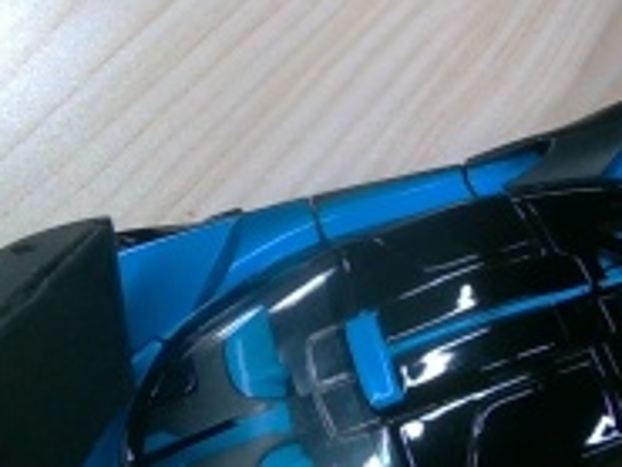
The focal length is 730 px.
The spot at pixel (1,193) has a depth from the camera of 0.14 m.
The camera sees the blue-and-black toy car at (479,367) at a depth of 0.08 m.
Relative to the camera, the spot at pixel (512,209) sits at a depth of 0.10 m.
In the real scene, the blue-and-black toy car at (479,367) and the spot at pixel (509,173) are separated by 0.04 m, point to point.
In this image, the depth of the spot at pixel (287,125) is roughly 0.15 m.
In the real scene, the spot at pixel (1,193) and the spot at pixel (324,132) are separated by 0.06 m, point to point.
